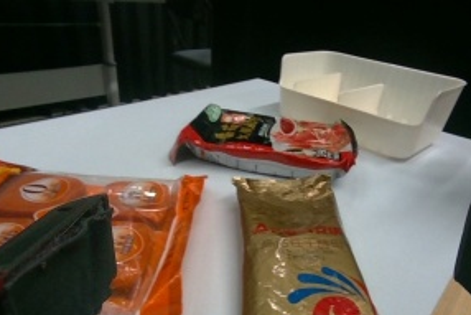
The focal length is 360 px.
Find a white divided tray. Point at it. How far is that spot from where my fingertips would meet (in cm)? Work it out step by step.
Where the fingertips would meet: at (282, 222), depth: about 11.4 cm
White divided tray: at (394, 101), depth: about 55.1 cm
Ahead = object depth - fingertip depth = 55.1 - 11.4 = 43.7 cm
Right of the fingertips: about 21.0 cm
Down from the fingertips: about -15.7 cm
Distance = sqrt(ahead^2 + right^2 + down^2) = sqrt(43.7^2 + 21.0^2 + (-15.7)^2) = 51.0 cm
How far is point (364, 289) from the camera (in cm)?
22.5
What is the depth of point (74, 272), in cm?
7.0
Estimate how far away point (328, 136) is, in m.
0.438
